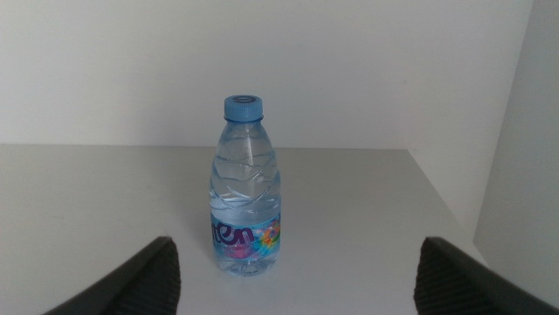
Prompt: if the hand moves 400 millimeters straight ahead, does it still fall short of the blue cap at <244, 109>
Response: No

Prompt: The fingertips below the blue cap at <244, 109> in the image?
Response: Yes.

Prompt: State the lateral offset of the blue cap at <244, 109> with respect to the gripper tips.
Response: 3.6 centimeters left.

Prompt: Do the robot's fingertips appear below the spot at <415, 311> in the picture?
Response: No.

